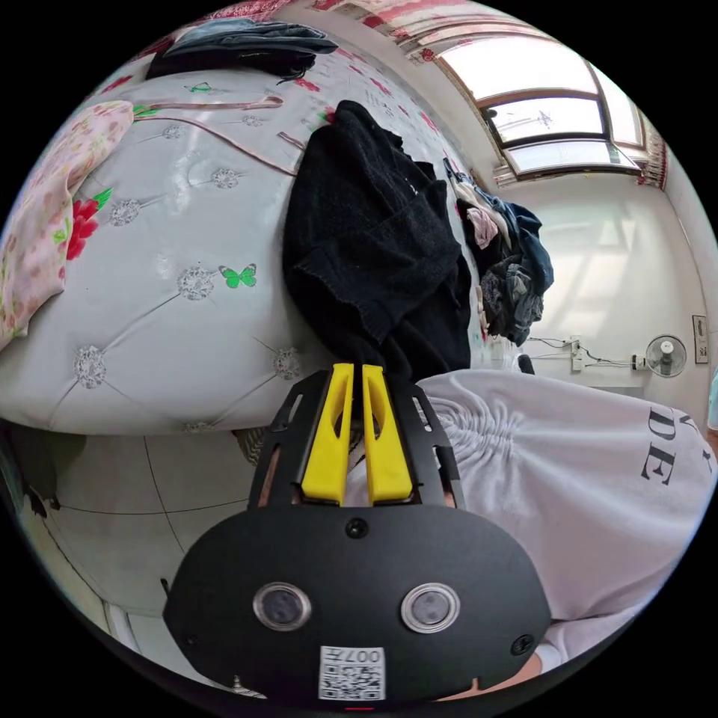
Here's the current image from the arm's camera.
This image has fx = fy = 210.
Give the depth of the point at column 207, row 366 relative to the camera. (in cm) Roughly is fine. Use a full sentence. -> The depth of the point at column 207, row 366 is 21 cm.
what's the real distance the point at column 207, row 366 to the point at column 238, row 417
(in cm) Roughly is fine. Use a full sentence. -> The distance from the point at column 207, row 366 to the point at column 238, row 417 is 8 cm.
i need the depth for the point at column 354, row 212
(in cm) Roughly is fine. Use a full sentence. -> Judging by eye, the point at column 354, row 212 is 37 cm from the camera.
Length of the straight line joining the point at column 354, row 212 and the point at column 238, row 293 (cm)? Roughly is fine. Use a full sentence. -> The distance separating the point at column 354, row 212 and the point at column 238, row 293 is roughly 30 cm.
